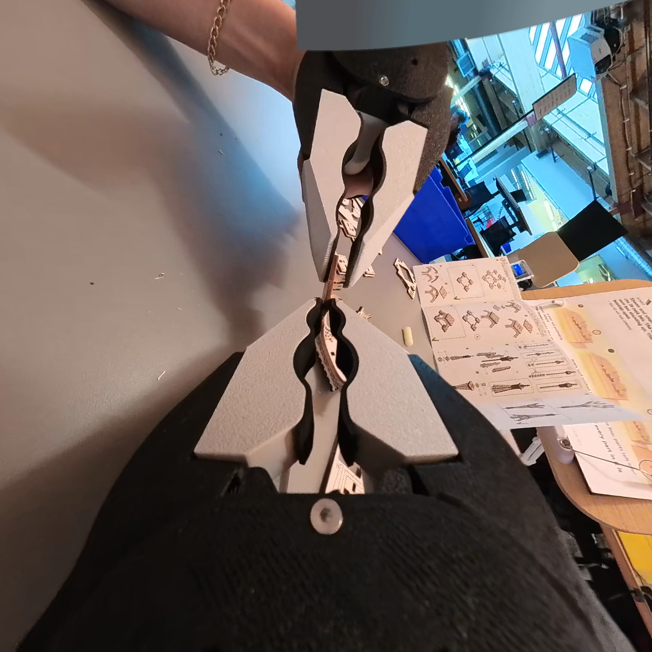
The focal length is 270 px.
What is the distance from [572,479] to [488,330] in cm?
20.1

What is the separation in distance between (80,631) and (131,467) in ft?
0.09

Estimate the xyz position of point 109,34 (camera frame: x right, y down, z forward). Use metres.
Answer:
(-0.157, -0.211, 0.198)

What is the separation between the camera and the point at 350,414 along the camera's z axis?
73mm

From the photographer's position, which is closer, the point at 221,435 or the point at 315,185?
the point at 221,435

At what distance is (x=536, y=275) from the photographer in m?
1.74

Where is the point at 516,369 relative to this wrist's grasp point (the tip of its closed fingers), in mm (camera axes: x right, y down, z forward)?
(258, 74, 217)

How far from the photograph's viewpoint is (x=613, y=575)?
3.393 ft

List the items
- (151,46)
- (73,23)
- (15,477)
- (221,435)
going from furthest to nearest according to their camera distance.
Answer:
(151,46)
(73,23)
(15,477)
(221,435)

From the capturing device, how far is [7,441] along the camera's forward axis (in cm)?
9.1

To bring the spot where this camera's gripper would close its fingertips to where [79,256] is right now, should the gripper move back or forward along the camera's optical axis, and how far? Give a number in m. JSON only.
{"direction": "back", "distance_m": 0.025}

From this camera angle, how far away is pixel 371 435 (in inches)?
2.67

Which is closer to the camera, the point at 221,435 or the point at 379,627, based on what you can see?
the point at 379,627

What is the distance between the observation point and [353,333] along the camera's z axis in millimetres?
105

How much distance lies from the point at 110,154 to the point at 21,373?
0.437ft

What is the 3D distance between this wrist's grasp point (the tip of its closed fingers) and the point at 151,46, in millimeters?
268

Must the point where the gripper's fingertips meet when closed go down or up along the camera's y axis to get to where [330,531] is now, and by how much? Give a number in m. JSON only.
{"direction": "down", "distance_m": 0.053}

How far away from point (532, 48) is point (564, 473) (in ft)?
24.60

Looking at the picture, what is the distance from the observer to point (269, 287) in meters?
0.21

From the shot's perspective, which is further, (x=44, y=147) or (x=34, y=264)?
(x=44, y=147)

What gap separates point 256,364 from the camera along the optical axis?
0.09 m

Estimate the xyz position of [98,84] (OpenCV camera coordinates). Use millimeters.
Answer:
(-144, -153, 173)

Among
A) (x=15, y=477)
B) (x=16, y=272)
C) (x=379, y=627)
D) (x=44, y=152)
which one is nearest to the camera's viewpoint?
(x=379, y=627)

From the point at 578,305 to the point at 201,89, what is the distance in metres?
0.58

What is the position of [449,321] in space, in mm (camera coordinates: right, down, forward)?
(197, -7, 436)

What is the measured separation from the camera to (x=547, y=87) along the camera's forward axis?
4859 millimetres

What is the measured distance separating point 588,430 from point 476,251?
2.11 metres
